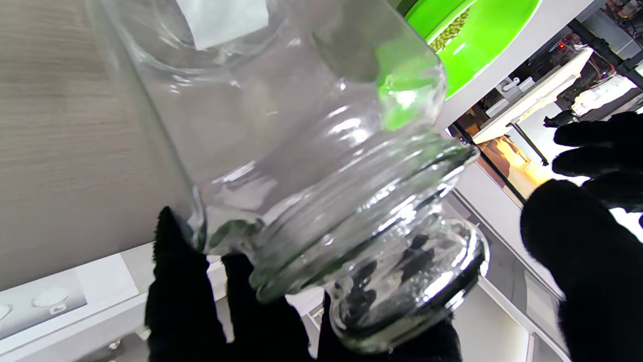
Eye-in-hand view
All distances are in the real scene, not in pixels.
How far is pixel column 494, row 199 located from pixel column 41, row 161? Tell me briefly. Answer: About 130.1 cm.
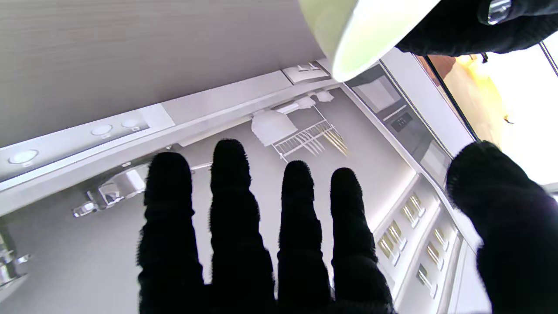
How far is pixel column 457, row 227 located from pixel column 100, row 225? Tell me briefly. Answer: About 94.9 cm.
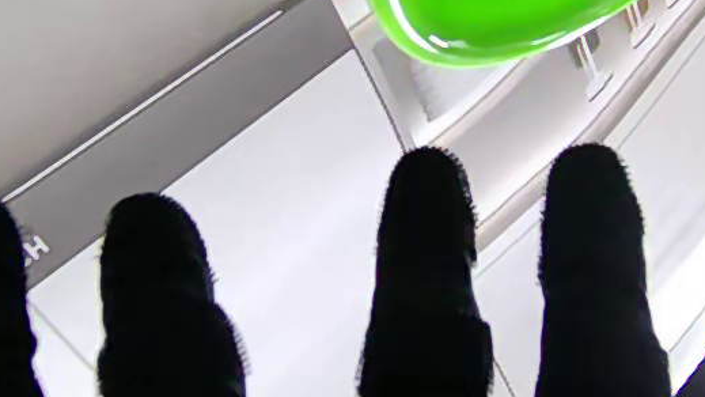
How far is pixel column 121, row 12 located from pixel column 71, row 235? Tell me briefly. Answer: About 13.8 cm.
